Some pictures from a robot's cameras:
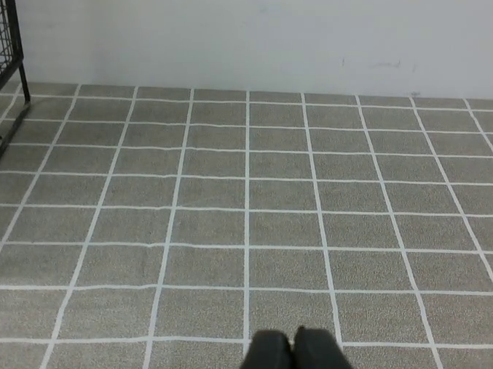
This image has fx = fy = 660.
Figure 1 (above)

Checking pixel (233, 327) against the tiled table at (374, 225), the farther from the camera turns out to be the tiled table at (374, 225).
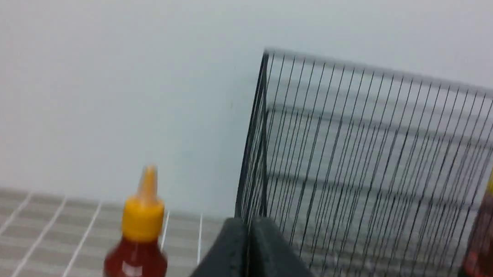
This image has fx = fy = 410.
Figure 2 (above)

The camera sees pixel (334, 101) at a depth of 56.9 cm.
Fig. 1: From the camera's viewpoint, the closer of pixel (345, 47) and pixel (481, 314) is pixel (481, 314).
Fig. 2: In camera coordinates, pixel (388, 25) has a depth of 54.2 cm.
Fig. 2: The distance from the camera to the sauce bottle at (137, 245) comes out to 23.0 cm.
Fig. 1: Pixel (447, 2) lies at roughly 54.4 cm from the camera.
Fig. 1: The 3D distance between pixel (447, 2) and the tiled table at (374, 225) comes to 22.9 cm.
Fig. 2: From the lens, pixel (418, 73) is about 57.1 cm away.
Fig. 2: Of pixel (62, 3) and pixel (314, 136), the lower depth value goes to pixel (62, 3).
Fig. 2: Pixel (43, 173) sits 56.0 cm from the camera.
